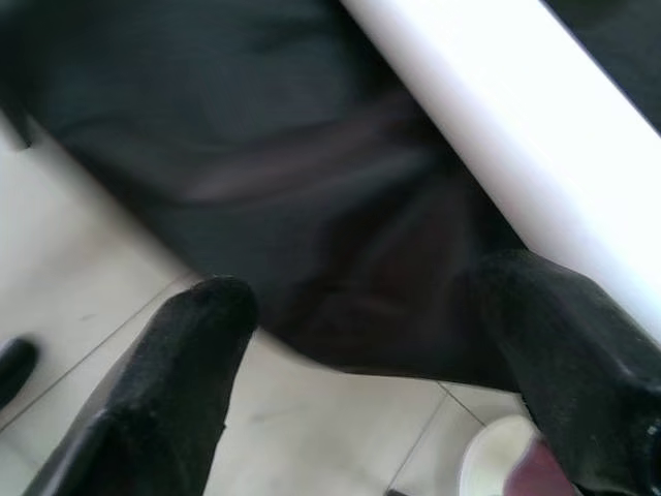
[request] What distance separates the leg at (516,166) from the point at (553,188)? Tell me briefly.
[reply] I'd say 1.0 centimetres.
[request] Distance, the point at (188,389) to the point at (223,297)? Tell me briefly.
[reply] Somewhere around 1.9 centimetres.
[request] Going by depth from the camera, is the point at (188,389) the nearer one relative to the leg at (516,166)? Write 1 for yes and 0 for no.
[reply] 1
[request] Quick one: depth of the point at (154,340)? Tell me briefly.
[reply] 6.6 centimetres, roughly.
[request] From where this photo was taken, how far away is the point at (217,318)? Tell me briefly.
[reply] I'd estimate 7.9 centimetres.
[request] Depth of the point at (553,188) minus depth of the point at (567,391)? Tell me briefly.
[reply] It's 3.0 centimetres farther away.
